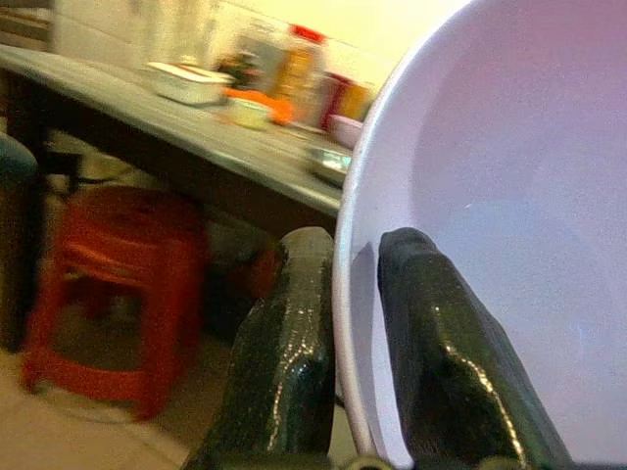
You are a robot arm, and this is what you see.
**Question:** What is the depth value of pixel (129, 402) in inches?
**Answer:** About 40 inches

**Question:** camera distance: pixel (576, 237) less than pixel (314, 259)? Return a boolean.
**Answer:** False

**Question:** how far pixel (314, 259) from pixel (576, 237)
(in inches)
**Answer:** About 3 inches

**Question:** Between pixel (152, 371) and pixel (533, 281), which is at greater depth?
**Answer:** Pixel (152, 371)

